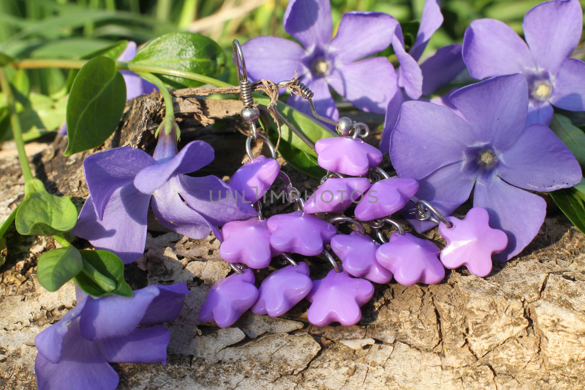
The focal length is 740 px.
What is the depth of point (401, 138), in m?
0.126
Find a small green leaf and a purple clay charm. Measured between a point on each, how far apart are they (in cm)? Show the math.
Small green leaf: at (95, 105), depth ≈ 13.9 cm
Purple clay charm: at (471, 242), depth ≈ 12.3 cm
Difference across the image ≈ 7.1 cm
Depth difference = 13.9 - 12.3 = 1.6 cm
Distance = √(difference across the image² + depth difference²) = √(7.1² + 1.6²) = 7.3 cm
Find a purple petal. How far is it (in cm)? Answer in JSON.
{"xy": [495, 109], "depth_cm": 12.5}
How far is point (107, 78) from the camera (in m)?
0.141
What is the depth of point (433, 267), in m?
0.123
